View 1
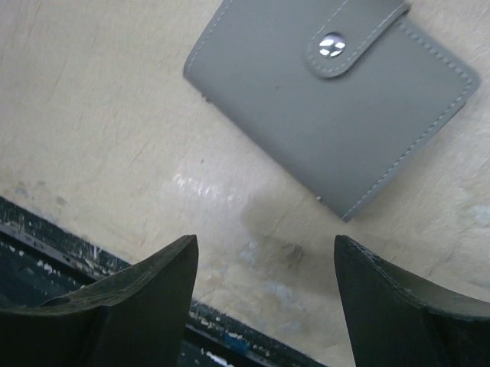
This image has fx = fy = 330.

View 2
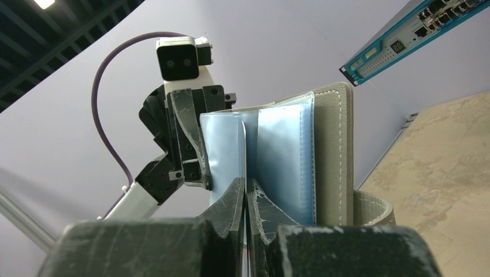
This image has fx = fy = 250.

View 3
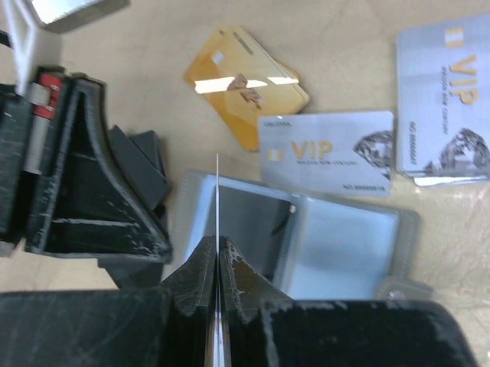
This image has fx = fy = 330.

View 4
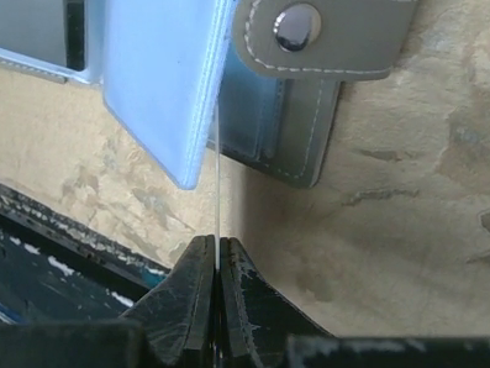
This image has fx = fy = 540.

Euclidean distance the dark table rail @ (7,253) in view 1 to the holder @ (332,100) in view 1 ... 25 cm.
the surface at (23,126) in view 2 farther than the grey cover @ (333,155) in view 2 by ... 59 cm.
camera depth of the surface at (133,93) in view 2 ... 74 cm.
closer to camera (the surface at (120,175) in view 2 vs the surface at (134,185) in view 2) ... The surface at (134,185) in view 2.
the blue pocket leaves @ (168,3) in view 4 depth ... 14 cm.
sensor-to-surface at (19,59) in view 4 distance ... 18 cm.
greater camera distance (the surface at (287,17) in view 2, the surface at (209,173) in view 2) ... The surface at (287,17) in view 2.
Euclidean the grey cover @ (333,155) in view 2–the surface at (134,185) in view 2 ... 35 cm.
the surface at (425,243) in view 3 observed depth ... 21 cm.
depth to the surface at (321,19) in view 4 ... 11 cm.
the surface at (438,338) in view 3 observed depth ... 3 cm.
